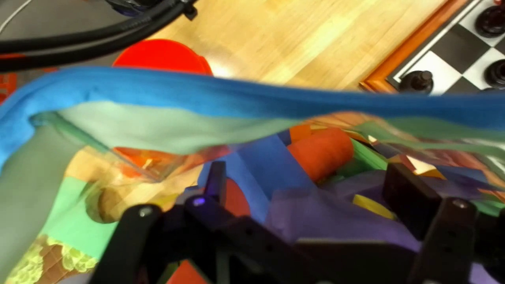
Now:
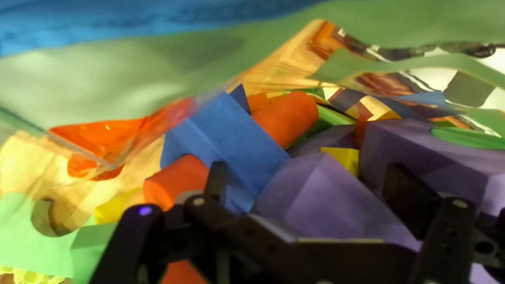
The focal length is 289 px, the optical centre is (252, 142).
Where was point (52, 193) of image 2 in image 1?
[106, 184]
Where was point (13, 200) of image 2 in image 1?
[75, 185]
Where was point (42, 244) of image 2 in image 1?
[91, 228]
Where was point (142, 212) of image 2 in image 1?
on the gripper
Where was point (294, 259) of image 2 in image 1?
on the gripper
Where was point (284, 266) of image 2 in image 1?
on the gripper
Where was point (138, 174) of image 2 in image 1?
[180, 181]
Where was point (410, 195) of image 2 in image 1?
on the gripper
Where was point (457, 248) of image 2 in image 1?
on the gripper
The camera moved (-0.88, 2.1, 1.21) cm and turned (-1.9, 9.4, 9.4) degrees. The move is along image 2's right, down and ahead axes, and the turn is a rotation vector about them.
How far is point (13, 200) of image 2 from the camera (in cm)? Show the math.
In image 1: (75, 185)
Lens distortion: small
Without the rotation = (75, 185) rotated by (1.9, -9.4, -9.4) degrees = (14, 216)
Shift in y = 216 - 200 = 16 px
Pixels from centre = 216 - 142 = 74 px
Depth = (focal length * move down - pixels from centre * move ahead) / shift = (289 * 2.1 - 74 * 1.21) / 16 = (606.9 - 89.54) / 16 = 517.36 / 16 = 32.3 cm
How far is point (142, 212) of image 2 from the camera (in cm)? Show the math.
In image 1: it moves with the camera, so can't triangulate
Estimated depth ~ 10.4 cm
